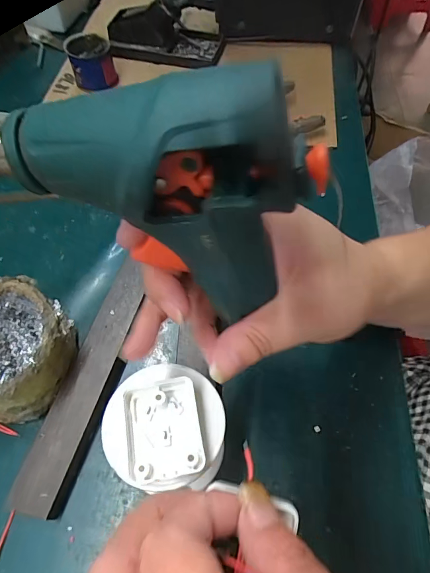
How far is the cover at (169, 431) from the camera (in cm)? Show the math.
Opposite edges: (166, 380), (166, 483)
Real span ≈ 5.3 cm
Span in pixels = 483 − 380 = 103 px
Focal length ≈ 370 px
Depth = focal length × real span ÷ span in pixels = 370 × 5.3 ÷ 103 = 19.0 cm
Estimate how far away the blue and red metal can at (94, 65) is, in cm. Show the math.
Opposite edges: (81, 33), (98, 91)
Real span ≈ 7.1 cm
Span in pixels = √((98 − 81)² + (91 − 33)²) = 60 px
Depth = focal length × real span ÷ span in pixels = 370 × 7.1 ÷ 60 = 43.8 cm
